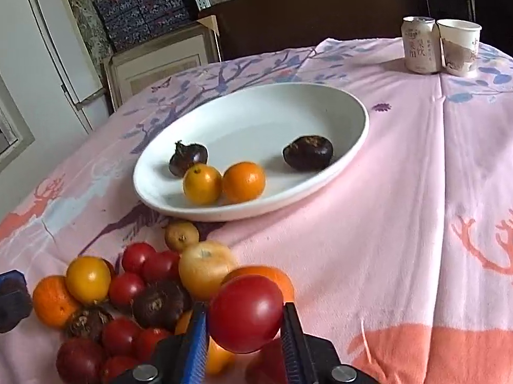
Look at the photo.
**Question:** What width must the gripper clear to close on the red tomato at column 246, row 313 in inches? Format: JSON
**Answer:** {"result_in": 1.0}

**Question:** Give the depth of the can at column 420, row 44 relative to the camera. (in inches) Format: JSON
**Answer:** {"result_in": 15.3}

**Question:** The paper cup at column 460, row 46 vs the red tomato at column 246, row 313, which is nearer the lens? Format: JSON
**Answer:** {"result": "red tomato"}

